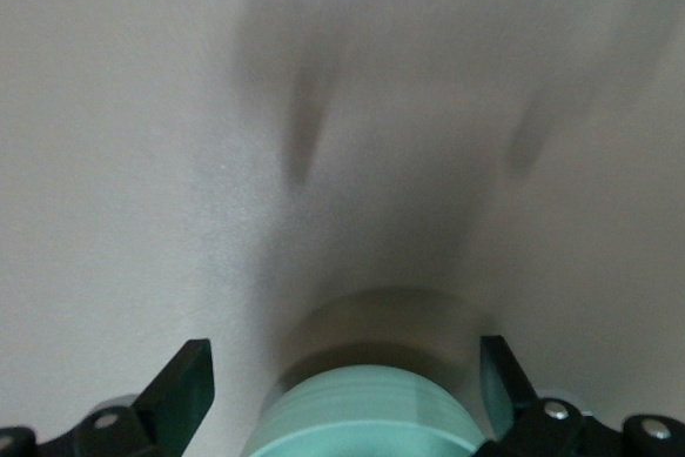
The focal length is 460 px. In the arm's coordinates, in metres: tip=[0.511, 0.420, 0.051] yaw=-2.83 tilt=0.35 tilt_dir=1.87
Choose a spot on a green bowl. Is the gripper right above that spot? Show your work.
Green bowl: at (364, 410)
Going straight down, the gripper lands at: (354, 255)
Offset right in the picture ≈ 0.005 m
Offset up in the picture ≈ -0.033 m
Picture right, in the arm's axes = (cos(yaw), sin(yaw)) = (cos(-2.83), sin(-2.83)) = (-0.952, -0.307)
Picture up, in the arm's axes = (-sin(yaw), cos(yaw)) = (0.307, -0.952)
Move = offset right × picture right + offset up × picture up = 0.005 × (-0.952, -0.307) + (-0.033) × (0.307, -0.952) = (-0.015, 0.030) m
Target = tip + move = (0.511, 0.420) + (-0.015, 0.030) = (0.496, 0.450) m
Length of the move = √((-0.015)² + 0.030²) = 0.034 m
Lined up (within 0.02 m)? 0.034 ≥ 0.02, so no
